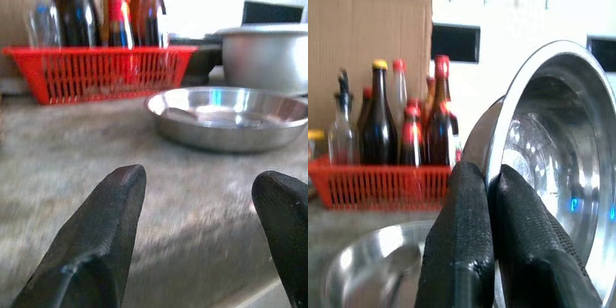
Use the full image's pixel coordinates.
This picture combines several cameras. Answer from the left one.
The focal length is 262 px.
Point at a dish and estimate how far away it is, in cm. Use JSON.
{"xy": [232, 115], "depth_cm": 34.1}
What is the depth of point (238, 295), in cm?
19.9
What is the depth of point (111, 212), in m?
0.066
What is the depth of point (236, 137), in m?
0.213
